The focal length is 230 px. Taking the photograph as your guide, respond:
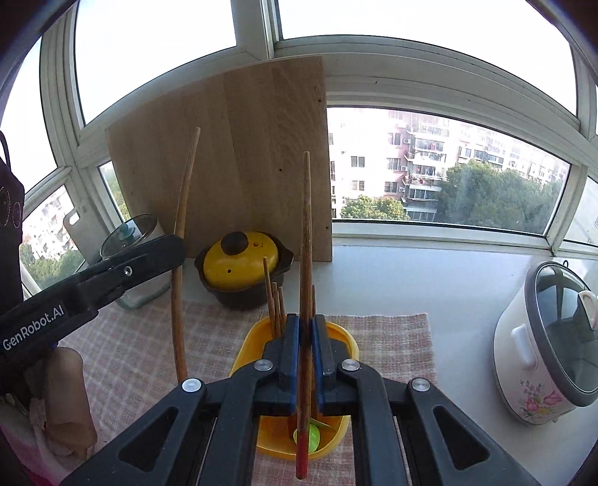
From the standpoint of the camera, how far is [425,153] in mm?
414

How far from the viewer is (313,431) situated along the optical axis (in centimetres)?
16.8

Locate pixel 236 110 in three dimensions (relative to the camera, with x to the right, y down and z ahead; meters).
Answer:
(-0.114, -0.262, 0.329)

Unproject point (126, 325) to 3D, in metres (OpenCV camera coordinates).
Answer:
(-0.410, 0.153, 0.408)

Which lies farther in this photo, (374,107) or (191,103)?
(374,107)

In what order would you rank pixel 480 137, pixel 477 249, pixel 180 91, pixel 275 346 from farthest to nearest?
1. pixel 477 249
2. pixel 480 137
3. pixel 180 91
4. pixel 275 346

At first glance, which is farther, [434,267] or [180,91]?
[434,267]

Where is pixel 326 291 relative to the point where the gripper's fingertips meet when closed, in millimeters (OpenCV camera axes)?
(48, 26, 314)

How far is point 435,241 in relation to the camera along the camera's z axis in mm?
512

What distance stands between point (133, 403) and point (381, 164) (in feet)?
2.310

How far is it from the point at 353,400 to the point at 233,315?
15.18 inches

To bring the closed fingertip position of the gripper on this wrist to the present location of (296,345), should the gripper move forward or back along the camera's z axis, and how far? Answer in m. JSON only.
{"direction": "back", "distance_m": 0.037}

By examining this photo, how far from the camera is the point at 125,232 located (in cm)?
41.1

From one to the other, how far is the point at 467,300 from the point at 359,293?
235mm

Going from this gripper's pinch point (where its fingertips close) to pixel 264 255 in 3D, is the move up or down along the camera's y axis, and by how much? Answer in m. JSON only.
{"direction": "up", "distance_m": 0.044}

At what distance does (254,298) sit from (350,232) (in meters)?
0.286

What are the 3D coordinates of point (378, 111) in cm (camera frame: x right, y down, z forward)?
(15.5, -29.9, 37.6)

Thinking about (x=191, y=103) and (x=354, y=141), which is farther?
(x=354, y=141)

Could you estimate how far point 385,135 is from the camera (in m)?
0.410

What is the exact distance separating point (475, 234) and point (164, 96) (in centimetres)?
80.9

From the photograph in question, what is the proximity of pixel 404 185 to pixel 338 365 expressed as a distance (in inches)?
19.91

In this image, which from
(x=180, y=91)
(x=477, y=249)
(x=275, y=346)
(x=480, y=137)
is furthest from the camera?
(x=477, y=249)

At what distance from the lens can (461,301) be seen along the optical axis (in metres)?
0.377

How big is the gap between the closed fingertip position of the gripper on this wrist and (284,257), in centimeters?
28.9

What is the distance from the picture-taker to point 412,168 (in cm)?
44.6

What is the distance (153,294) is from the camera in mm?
455

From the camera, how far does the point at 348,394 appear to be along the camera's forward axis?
6.9 cm
